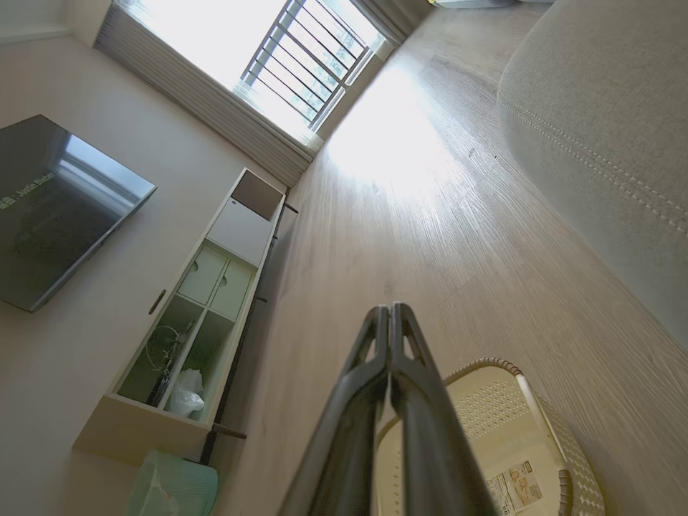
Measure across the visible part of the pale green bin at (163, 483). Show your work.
Actual span ≈ 27.9 cm
Edges: (133, 483), (218, 483)
Span in the image = 218 - 133 = 85 px
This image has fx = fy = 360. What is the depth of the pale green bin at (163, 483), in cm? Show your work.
Depth = focal length · actual span / span in the image = 360 · 27.9 / 85 = 118.2 cm
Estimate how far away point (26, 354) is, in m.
1.290
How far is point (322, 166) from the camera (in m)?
2.923
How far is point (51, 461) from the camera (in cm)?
115.5
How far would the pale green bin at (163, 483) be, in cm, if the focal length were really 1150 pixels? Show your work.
Depth = focal length · actual span / span in the image = 1150 · 27.9 / 85 = 377.5 cm
